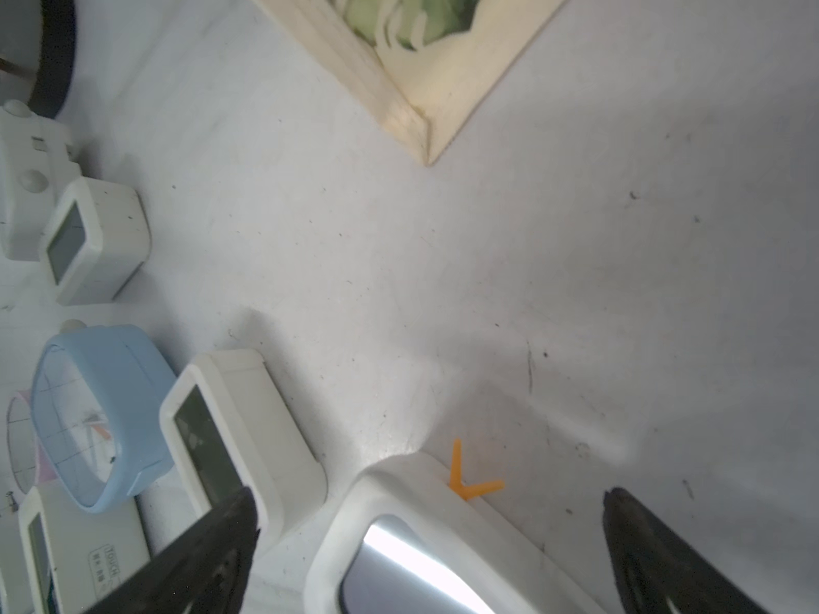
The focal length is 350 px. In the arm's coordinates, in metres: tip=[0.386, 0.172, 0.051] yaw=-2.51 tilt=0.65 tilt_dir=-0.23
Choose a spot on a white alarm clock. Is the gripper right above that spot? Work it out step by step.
White alarm clock: pixel (234, 441)
Going straight down, the gripper lands at: (438, 500)
Gap right in the picture ≈ -0.099 m
Gap up in the picture ≈ -0.002 m
Picture right, in the arm's axes = (cos(yaw), sin(yaw)) = (cos(-2.51), sin(-2.51)) = (-0.807, -0.590)
Picture up, in the arm's axes = (-sin(yaw), cos(yaw)) = (0.590, -0.807)
Move = gap right × picture right + gap up × picture up = -0.099 × (-0.807, -0.590) + (-0.002) × (0.590, -0.807) = (0.079, 0.060) m
Target = tip + move = (0.386, 0.172) + (0.079, 0.060) = (0.465, 0.232) m
Length of the move = √(0.079² + 0.060²) = 0.099 m
Lined up (within 0.02 m)? 0.099 ≥ 0.02, so no
